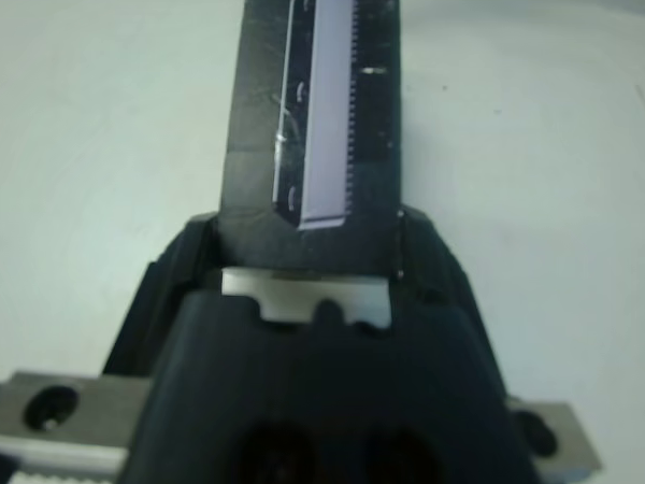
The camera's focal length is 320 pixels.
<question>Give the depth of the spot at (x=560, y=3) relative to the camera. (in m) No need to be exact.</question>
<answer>Approx. 0.23m.</answer>
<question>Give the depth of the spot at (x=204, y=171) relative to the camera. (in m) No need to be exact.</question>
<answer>Approx. 0.15m.</answer>
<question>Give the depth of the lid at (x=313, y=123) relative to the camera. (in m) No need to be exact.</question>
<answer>Approx. 0.10m.</answer>
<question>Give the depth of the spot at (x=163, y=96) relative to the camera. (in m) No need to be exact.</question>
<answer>Approx. 0.18m.</answer>
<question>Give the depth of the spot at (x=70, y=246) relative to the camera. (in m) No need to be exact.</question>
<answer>Approx. 0.13m.</answer>
